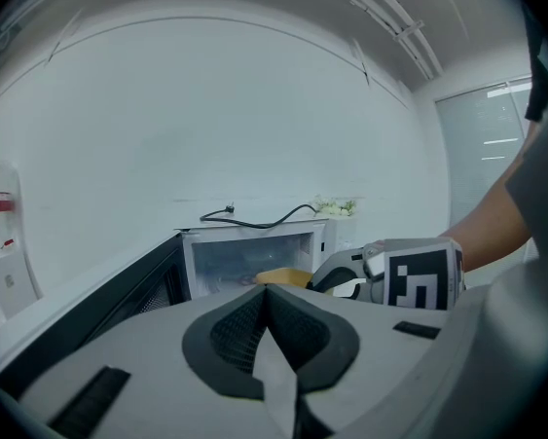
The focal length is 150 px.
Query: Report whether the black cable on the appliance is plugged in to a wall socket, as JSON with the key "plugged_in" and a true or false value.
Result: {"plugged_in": false}
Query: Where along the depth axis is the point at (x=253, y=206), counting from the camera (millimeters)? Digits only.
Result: 621
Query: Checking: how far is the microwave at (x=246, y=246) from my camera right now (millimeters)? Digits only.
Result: 580
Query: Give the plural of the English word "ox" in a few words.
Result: The plural is "oxen"
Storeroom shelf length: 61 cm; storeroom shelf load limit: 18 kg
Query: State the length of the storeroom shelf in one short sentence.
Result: The storeroom shelf is 61 cm long.
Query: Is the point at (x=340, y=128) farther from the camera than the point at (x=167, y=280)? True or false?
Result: True
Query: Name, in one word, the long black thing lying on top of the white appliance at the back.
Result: Cable
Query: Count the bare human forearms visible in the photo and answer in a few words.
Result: Just one forearm
